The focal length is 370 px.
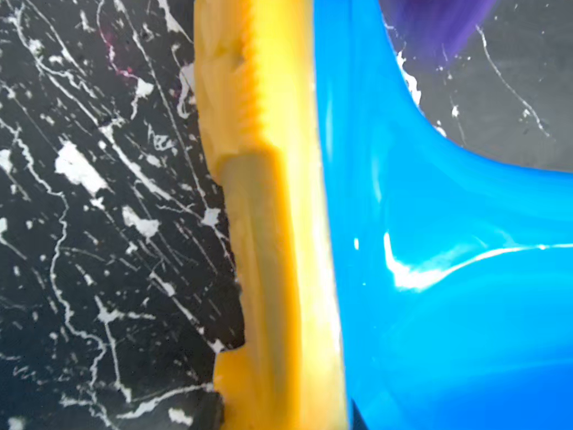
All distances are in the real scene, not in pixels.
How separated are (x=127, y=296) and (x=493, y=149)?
0.163 metres

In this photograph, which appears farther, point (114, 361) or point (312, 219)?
point (114, 361)

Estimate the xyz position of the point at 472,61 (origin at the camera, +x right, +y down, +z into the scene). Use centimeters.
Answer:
(8.4, -6.6, 16.9)

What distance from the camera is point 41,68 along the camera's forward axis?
130mm

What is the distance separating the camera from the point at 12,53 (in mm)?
129

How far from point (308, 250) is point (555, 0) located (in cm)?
20.0

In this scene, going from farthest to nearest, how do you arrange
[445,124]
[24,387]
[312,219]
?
[445,124] > [24,387] > [312,219]

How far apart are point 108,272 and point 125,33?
0.083 m

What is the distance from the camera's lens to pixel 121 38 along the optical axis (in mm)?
137

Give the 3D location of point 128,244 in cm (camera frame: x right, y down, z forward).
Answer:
(-5.7, 1.0, 13.3)

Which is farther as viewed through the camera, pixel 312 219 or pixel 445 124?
pixel 445 124

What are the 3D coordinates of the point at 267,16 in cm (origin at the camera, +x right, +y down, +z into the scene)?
(-0.4, -3.4, 6.7)

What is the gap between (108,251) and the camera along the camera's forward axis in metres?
0.131

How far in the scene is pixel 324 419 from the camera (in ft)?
0.229

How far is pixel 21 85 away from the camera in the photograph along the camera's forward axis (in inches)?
5.06

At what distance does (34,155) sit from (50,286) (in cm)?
4.3

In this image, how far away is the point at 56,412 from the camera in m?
0.124

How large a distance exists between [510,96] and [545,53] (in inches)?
1.18

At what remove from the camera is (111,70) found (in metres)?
0.135

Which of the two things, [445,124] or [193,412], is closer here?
[193,412]

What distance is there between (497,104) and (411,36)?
0.049m

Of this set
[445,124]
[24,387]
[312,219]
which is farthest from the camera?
[445,124]

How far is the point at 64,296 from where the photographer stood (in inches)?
5.01
